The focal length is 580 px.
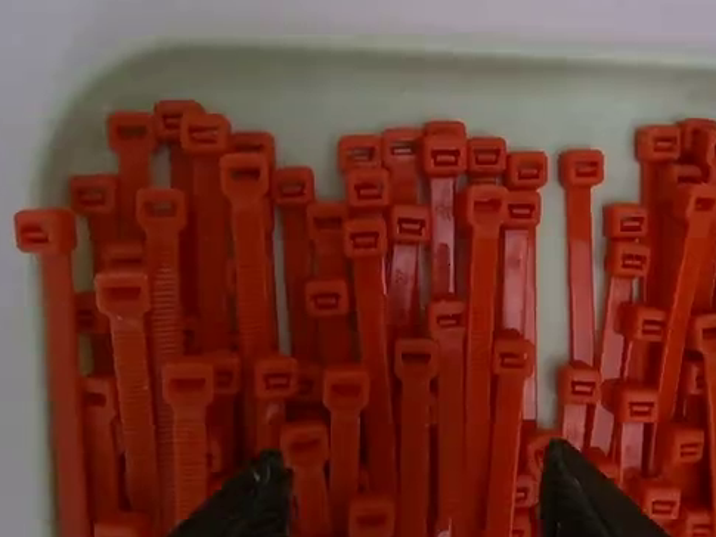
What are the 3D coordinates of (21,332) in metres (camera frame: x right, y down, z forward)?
(-0.072, 0.014, 0.130)

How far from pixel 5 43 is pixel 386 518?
0.13m

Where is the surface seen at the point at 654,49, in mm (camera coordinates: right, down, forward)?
(70, -52, 128)

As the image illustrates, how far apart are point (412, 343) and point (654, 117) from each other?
0.08m

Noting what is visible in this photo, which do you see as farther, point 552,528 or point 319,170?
point 319,170

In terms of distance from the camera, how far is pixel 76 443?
0.12m

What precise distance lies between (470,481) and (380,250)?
2.21 inches

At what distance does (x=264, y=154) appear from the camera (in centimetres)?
12.2

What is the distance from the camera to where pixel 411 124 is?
128 mm

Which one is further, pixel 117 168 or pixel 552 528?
pixel 117 168

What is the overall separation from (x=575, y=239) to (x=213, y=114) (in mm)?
84

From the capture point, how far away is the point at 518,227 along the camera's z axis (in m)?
0.13

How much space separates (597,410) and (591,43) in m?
0.09

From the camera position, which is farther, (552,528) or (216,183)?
(216,183)

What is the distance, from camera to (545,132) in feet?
0.42

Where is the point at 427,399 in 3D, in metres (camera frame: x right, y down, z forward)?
(0.015, 0.028, 0.125)

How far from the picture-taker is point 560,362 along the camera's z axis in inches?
5.26

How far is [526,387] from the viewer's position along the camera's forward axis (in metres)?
0.13

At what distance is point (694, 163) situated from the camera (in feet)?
0.41

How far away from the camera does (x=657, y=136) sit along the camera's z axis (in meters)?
0.13

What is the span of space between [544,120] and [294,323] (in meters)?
0.07
